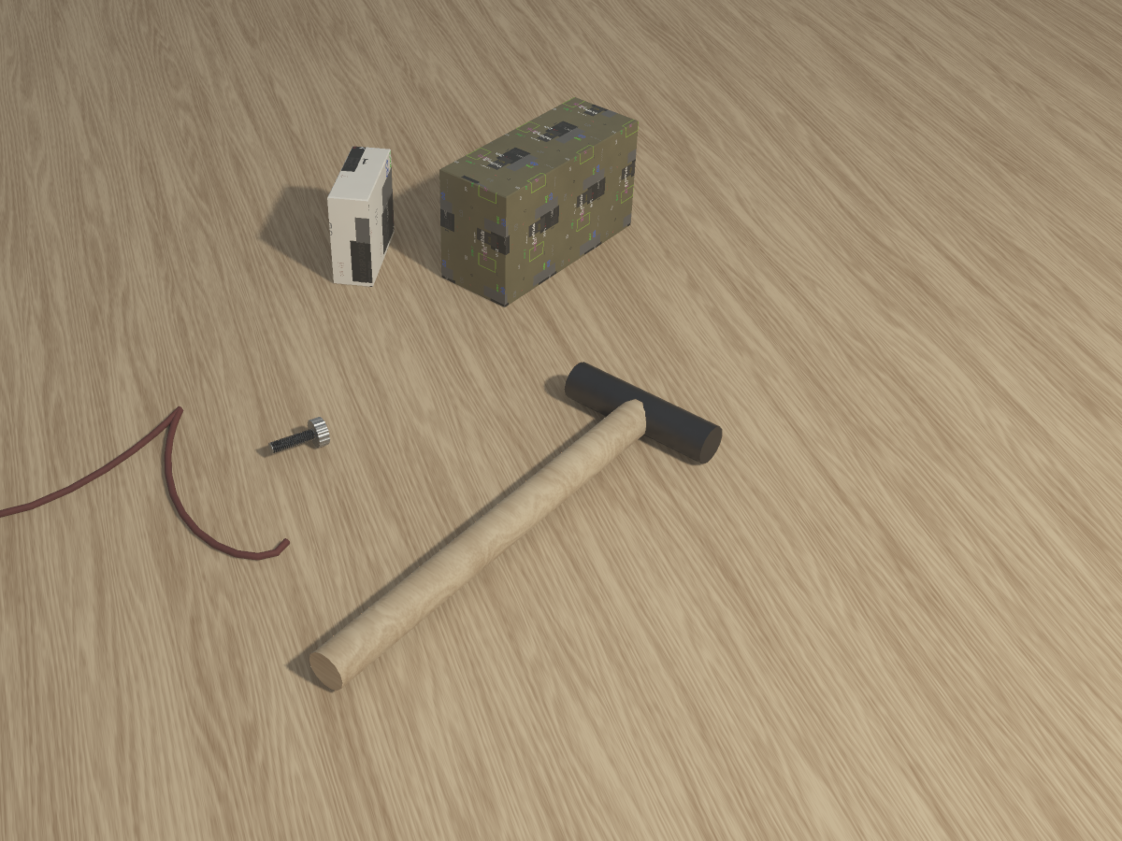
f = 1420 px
Between the box at pixel (537, 199) and the hammer at pixel (517, 515), what's the distance? 0.288 meters
How far off is the box at pixel (537, 199) from whoever took this picture? 1.035 meters
Which object has the greater depth, the bolt at pixel (312, 434) or the spot at pixel (358, 269)? the spot at pixel (358, 269)
